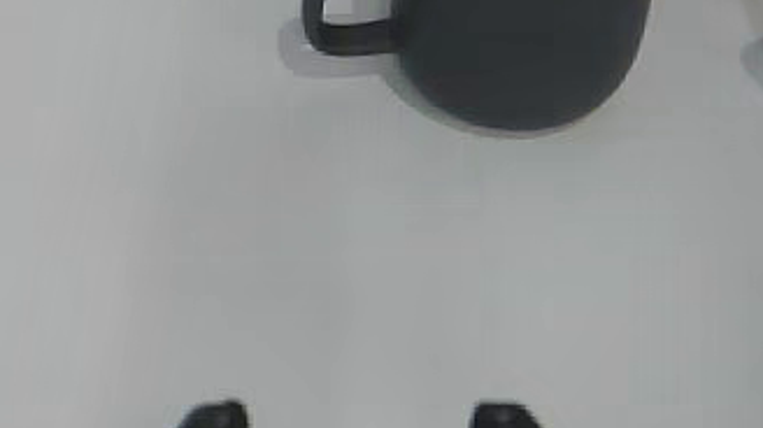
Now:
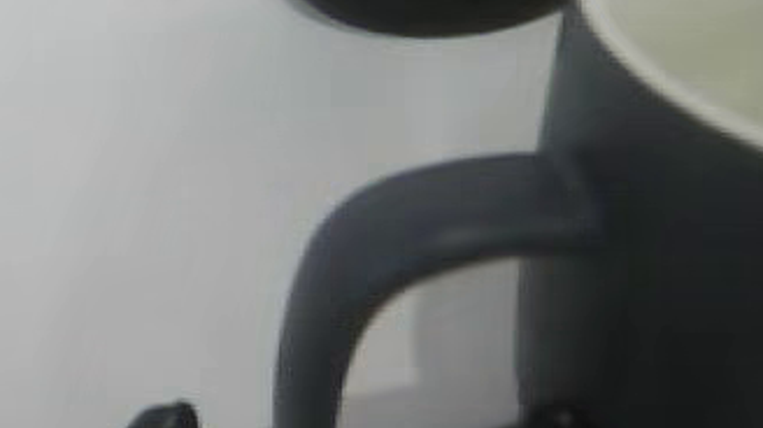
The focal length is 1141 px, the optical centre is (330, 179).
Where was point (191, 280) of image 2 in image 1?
out of view
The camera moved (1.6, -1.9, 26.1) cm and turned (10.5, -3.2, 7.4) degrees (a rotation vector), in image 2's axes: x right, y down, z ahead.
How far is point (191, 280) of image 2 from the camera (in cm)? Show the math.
Same point in image 1: out of view, so can't triangulate
Depth by eye ≈ 21.5 cm
